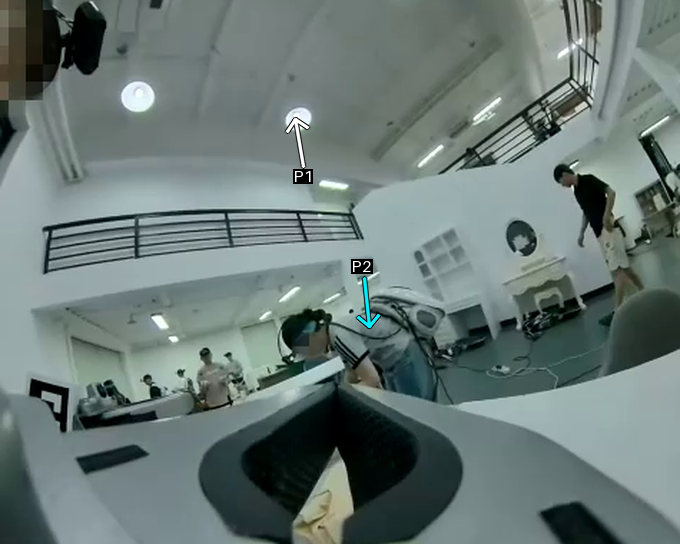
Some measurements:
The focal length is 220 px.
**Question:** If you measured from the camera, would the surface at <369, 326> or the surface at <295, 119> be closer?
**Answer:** the surface at <369, 326>

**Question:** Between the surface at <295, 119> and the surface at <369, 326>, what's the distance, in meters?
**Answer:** approx. 4.40 metres

